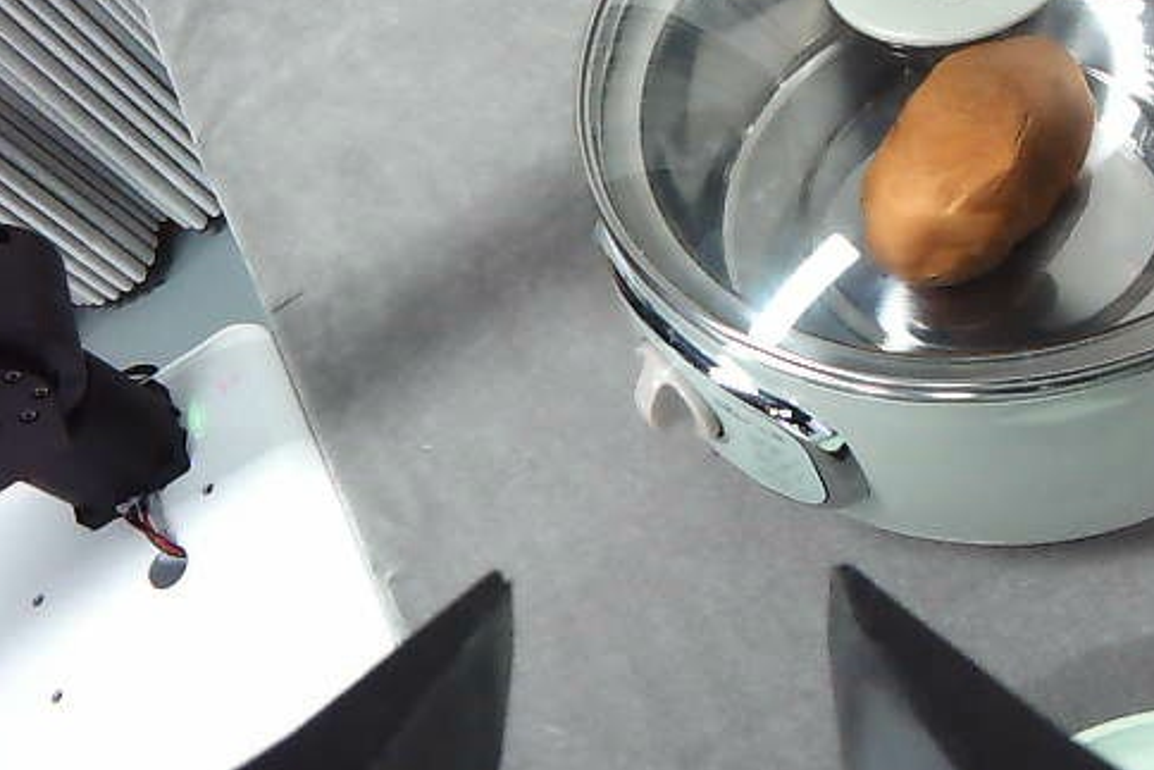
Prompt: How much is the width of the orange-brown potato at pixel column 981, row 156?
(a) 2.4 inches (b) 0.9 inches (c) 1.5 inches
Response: a

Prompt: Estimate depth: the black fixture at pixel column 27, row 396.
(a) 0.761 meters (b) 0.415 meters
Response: b

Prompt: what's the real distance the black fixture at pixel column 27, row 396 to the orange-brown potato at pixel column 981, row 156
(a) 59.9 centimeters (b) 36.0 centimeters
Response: b

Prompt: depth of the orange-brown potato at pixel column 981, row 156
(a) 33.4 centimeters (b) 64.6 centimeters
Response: a

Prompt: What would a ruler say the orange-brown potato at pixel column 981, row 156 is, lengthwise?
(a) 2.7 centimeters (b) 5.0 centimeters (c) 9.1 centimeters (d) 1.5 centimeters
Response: c

